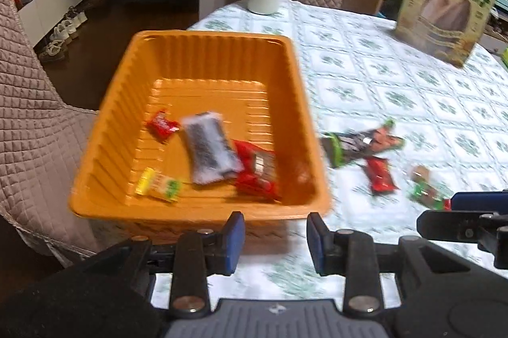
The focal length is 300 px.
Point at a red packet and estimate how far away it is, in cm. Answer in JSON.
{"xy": [381, 175], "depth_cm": 32.4}
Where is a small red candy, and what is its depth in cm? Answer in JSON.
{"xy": [161, 125], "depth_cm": 32.0}
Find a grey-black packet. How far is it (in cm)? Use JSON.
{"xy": [209, 149], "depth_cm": 30.1}
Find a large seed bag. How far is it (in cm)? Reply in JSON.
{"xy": [449, 13], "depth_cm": 50.4}
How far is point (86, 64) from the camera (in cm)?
155.7
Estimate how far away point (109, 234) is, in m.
0.258
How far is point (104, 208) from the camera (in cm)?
19.9
